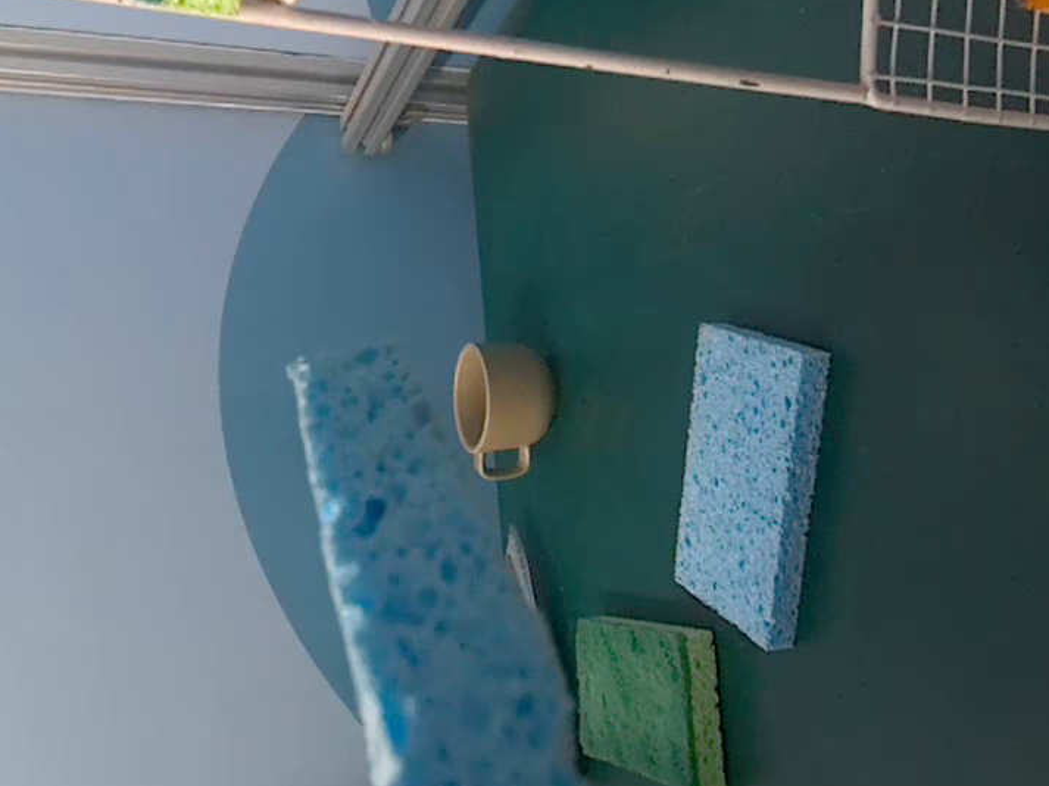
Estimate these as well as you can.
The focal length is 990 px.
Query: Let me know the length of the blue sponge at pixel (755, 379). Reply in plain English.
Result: Probably 4.7 inches.
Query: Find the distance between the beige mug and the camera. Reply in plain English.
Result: Roughly 24.9 inches.
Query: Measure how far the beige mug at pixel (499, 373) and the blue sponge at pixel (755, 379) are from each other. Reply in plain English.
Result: It comes to 9.1 inches.
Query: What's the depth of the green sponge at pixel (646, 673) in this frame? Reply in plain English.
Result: The camera is 19.6 inches from the green sponge at pixel (646, 673).
